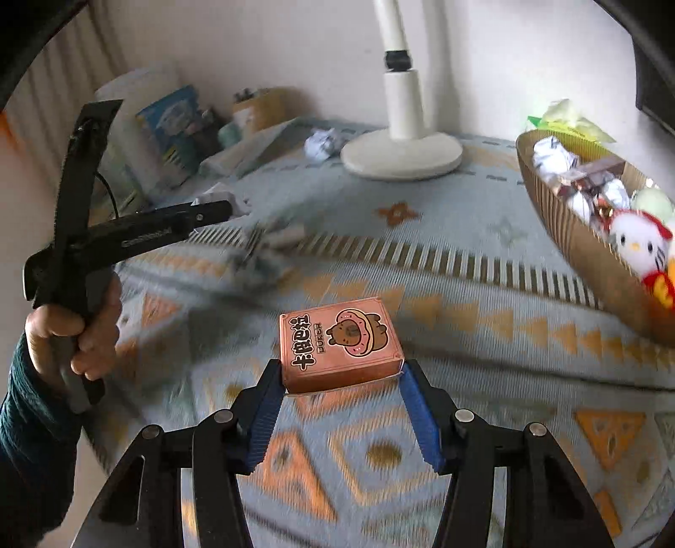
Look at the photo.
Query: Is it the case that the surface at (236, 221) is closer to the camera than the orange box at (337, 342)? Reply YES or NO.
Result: NO
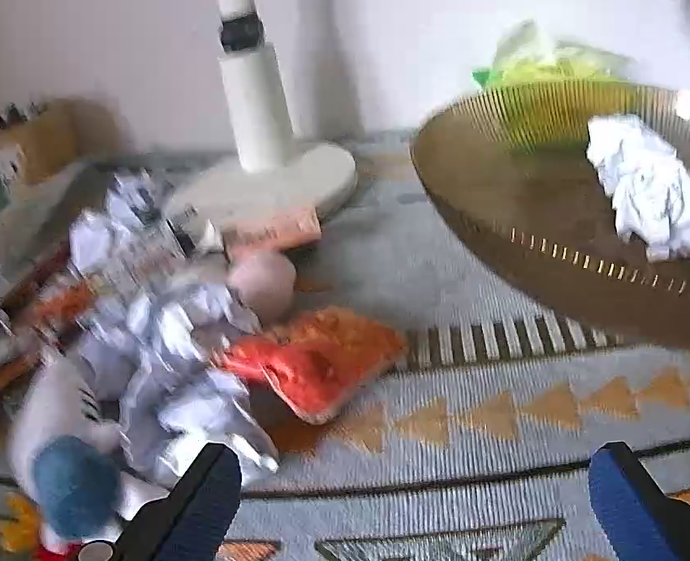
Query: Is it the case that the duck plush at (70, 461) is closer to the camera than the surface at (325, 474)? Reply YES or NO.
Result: YES
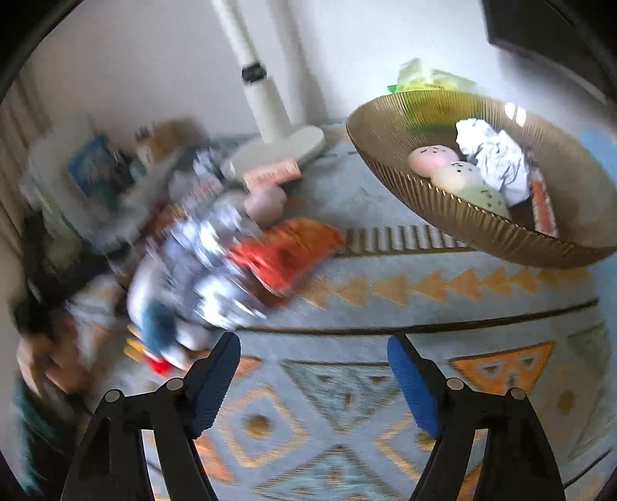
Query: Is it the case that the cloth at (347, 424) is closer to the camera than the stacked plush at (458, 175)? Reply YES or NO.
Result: YES
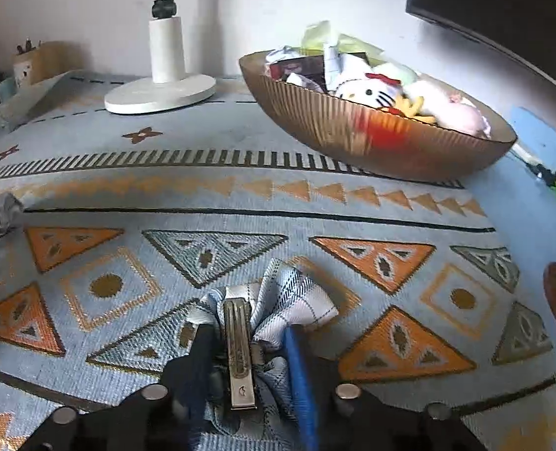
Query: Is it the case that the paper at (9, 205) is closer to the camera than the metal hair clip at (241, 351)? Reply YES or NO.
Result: NO
